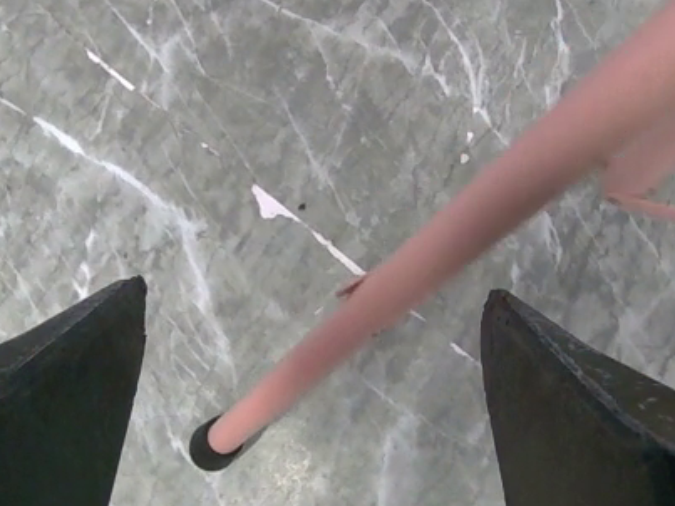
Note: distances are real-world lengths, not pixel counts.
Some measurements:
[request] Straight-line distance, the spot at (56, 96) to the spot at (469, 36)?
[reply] 20.1 cm
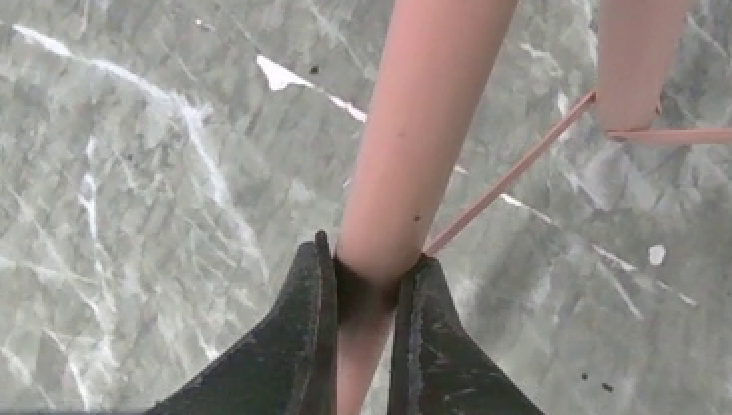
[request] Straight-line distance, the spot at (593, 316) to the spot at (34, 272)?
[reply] 22.4 cm
